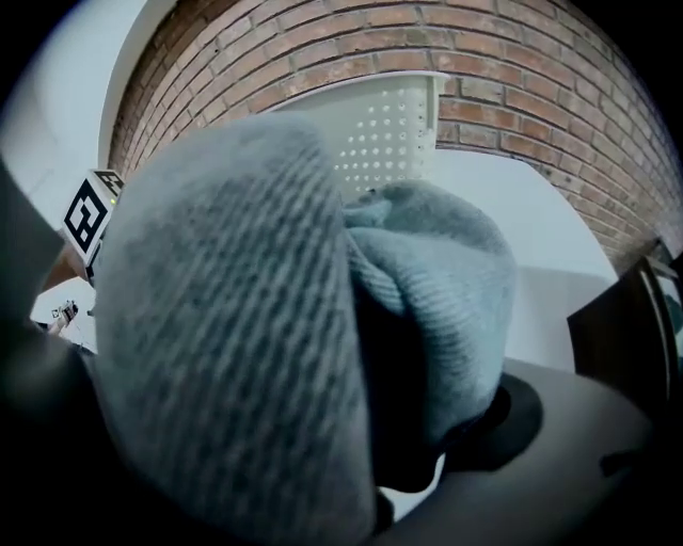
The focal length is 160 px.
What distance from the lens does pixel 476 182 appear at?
0.798 feet

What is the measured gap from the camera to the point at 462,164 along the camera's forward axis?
10.34 inches

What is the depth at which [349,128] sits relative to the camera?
0.871ft

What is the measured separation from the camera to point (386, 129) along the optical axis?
24.5cm
